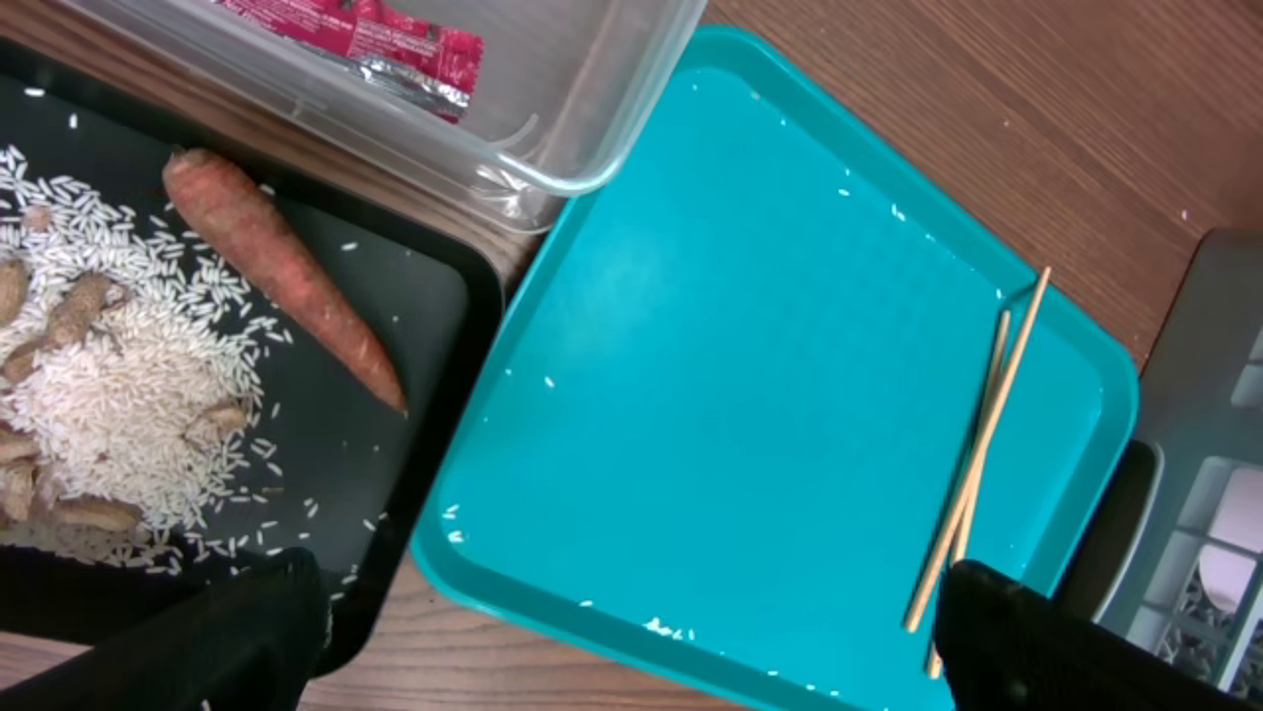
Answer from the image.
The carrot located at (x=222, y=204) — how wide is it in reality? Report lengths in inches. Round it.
1 inch
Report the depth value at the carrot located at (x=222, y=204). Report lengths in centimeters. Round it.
23 centimeters
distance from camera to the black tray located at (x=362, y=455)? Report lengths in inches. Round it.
11 inches
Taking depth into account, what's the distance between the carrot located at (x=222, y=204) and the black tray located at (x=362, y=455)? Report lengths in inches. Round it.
5 inches
